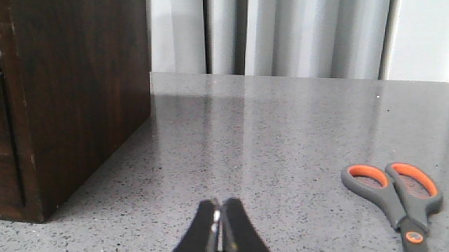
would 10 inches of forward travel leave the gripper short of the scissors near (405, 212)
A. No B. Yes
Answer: A
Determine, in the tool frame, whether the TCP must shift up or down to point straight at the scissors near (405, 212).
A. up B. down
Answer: B
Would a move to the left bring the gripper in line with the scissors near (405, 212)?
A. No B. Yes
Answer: A
